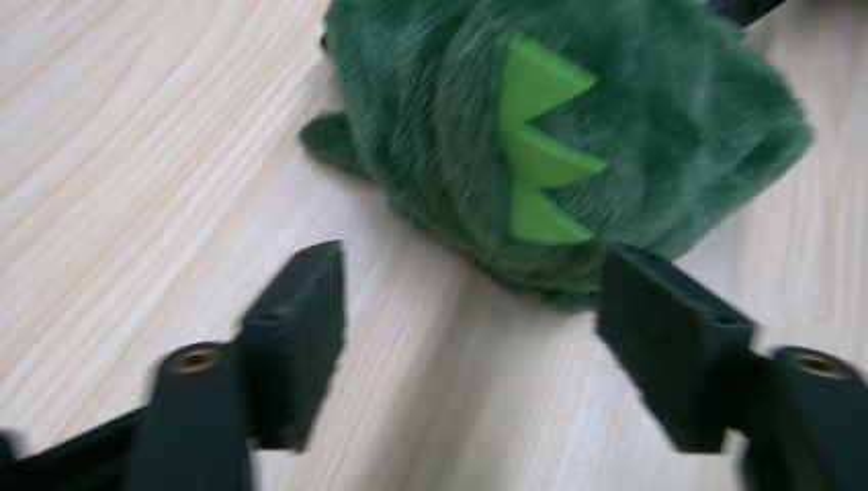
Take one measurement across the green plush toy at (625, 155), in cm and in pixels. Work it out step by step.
True size: about 16.2 cm
Opposite edges: (316, 155), (799, 155)
Size in pixels = 799 - 316 = 483 px
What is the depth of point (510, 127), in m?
0.098
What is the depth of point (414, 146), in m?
0.135
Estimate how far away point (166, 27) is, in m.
0.209
